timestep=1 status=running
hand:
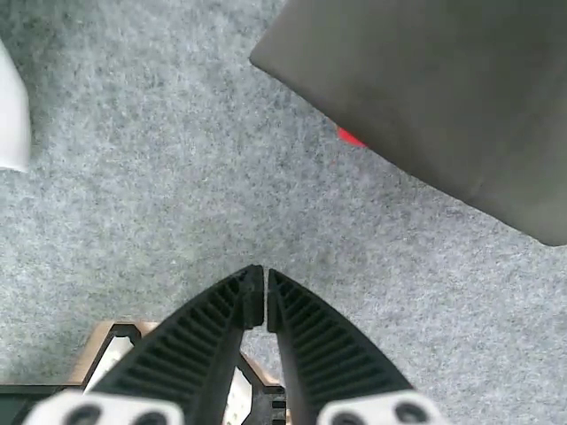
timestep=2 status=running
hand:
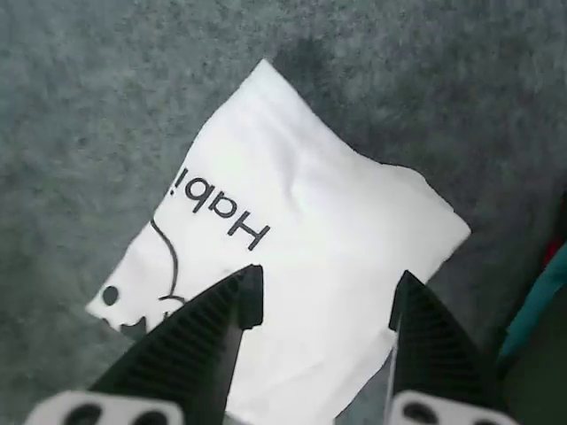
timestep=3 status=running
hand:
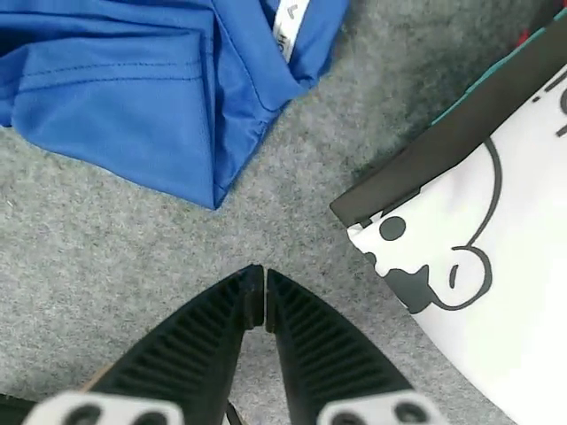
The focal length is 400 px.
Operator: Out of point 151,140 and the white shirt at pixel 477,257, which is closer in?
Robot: The white shirt at pixel 477,257
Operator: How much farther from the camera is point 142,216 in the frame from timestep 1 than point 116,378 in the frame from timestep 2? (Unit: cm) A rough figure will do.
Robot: 15 cm
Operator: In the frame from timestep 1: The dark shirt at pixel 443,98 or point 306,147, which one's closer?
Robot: The dark shirt at pixel 443,98
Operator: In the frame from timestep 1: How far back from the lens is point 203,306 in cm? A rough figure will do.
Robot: 11 cm
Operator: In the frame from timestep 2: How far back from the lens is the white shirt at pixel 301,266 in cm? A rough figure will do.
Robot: 22 cm
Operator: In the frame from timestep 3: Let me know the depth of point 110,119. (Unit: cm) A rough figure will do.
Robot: 18 cm
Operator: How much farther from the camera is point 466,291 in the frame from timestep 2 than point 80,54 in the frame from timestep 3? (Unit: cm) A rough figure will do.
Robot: 5 cm
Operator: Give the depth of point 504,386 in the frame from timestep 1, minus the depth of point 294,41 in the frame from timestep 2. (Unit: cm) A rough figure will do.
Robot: 6 cm
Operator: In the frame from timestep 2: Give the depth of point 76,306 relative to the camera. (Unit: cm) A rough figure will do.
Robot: 25 cm
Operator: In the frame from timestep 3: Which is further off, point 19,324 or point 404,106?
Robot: Point 19,324
